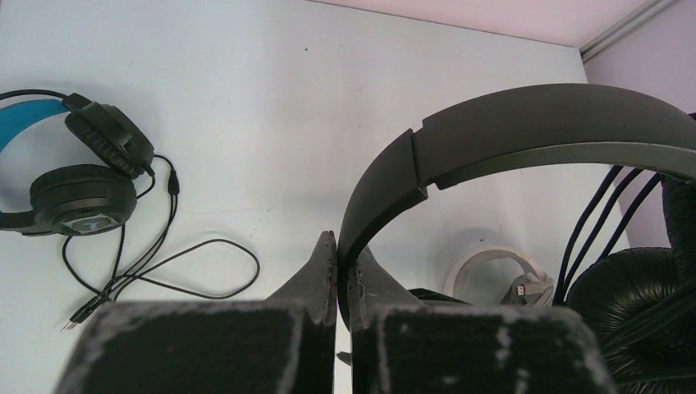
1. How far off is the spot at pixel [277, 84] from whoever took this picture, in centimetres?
58.8
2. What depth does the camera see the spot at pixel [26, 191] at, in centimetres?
44.7
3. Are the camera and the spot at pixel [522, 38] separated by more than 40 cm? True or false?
True
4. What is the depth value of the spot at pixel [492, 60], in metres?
0.747
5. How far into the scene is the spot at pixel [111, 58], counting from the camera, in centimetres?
51.9
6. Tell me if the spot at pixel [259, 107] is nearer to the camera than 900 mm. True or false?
True
